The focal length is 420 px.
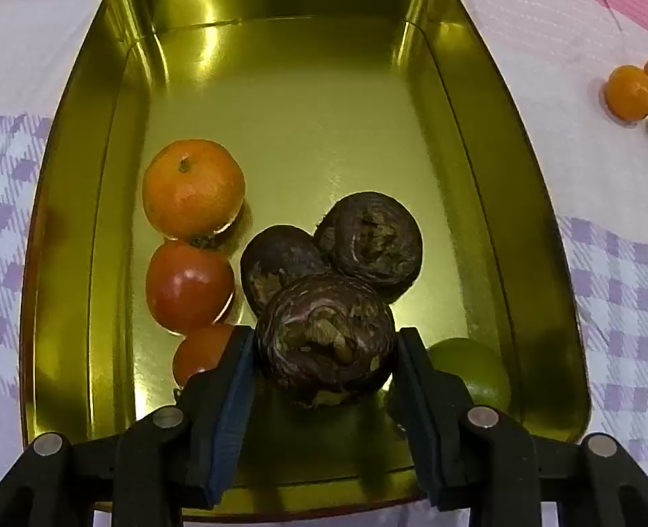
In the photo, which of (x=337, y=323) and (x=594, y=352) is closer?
(x=337, y=323)

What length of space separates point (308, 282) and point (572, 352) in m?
0.09

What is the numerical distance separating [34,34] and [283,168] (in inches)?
8.73

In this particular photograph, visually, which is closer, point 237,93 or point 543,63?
point 237,93

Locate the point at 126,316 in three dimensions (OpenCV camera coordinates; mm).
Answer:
(-79, 22, 154)

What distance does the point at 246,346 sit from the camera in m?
0.11

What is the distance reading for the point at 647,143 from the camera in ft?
0.67

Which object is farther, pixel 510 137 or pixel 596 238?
pixel 596 238

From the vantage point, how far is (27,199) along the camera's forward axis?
166mm

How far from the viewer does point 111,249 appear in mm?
162

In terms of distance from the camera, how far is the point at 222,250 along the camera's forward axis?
16.5 centimetres

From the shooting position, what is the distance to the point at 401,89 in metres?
0.20

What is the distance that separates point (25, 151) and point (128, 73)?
7.1cm

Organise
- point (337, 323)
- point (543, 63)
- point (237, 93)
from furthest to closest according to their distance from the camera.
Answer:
point (543, 63), point (237, 93), point (337, 323)

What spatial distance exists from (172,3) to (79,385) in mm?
194

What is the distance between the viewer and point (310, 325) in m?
0.10

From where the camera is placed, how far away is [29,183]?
0.554 feet

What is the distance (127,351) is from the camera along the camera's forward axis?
15.0 centimetres

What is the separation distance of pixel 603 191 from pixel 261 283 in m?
0.19

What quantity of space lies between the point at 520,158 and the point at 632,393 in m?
0.13

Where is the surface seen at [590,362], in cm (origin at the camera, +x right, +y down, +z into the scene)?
(12.0, 4.7, 15.7)

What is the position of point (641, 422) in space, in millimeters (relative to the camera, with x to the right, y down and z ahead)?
(154, 81, 149)

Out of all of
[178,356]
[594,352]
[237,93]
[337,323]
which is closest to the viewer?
[337,323]
